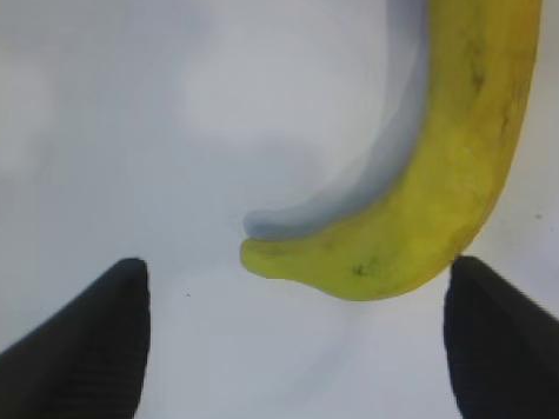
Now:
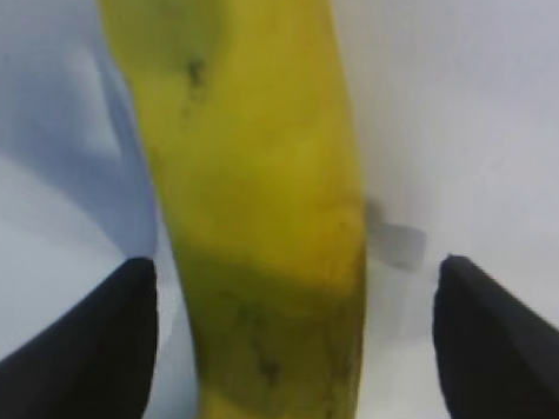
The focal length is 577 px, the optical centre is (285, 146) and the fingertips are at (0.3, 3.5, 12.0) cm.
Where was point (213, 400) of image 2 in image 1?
[436, 114]
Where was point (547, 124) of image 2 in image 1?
out of view
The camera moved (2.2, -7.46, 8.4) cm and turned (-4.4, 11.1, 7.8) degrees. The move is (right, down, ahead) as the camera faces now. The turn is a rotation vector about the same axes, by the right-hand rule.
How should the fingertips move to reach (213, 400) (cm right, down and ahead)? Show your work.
In image 1: (436, 114)
Lens distortion: small
Without the rotation = (436, 114) rotated by (4.4, -11.1, -7.8) degrees = (313, 59)
Shift in y = 59 - 400 = -341 px
Pixels from centre = 59 - 146 = -87 px
Depth = (focal length * move down - pixels from centre * move ahead) / shift = (577 * (-7.46) - (-87) * 8.4) / (-341) = (-4304.42 - (-730.8)) / (-341) = -3573.62 / (-341) = 10.5 cm
Right of the camera = (x - centre x) * depth / focal length = (213 - 285) * 10.5 / 577 = -1.3 cm
Down from the camera = (y - centre y) * depth / focal length = (400 - 146) * 10.5 / 577 = 4.6 cm
From the fingertips = (right, down, depth) - fingertips = (-1.3, 4.6, 10.5) - (0.3, 3.5, 12.0) = (-1.6, 1.1, -1.5) cm
Between the fingers? yes
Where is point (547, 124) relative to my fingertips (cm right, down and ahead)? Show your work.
In image 1: out of view, so can't triangulate
Depth by eye: about 11.8 cm
Right of the camera = (x - centre x) * depth / focal length = (547 - 285) * 11.8 / 577 = 5.4 cm
Down from the camera = (y - centre y) * depth / focal length = (124 - 146) * 11.8 / 577 = -0.4 cm
From the fingertips = (right, down, depth) - fingertips = (5.4, -0.4, 11.8) - (0.3, 3.5, 12.0) = (5.1, -3.9, -0.2) cm
Between the fingers? no
